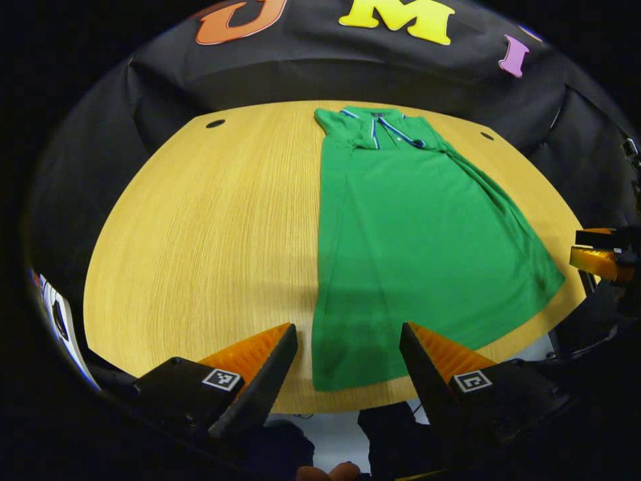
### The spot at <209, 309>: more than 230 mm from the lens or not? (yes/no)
No.

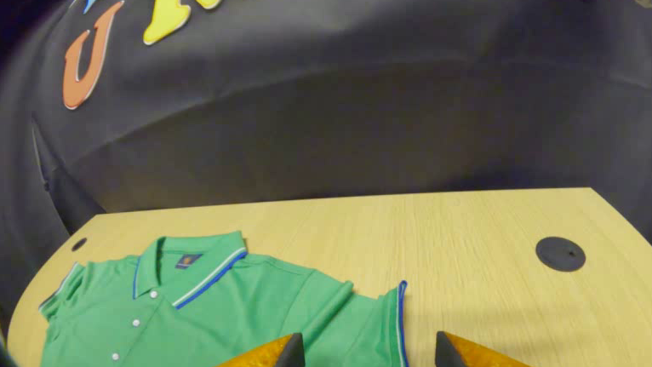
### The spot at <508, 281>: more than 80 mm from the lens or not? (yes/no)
Yes.

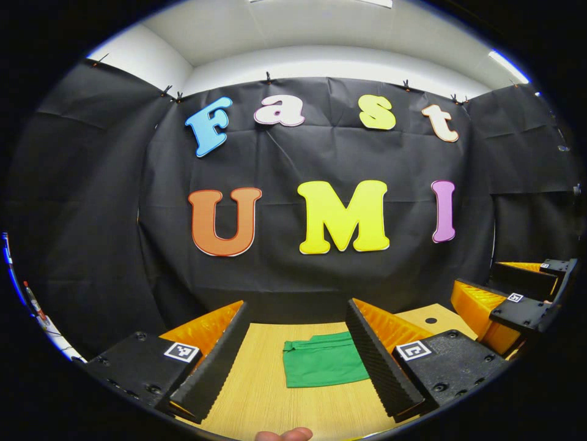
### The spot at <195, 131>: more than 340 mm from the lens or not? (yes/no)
Yes.

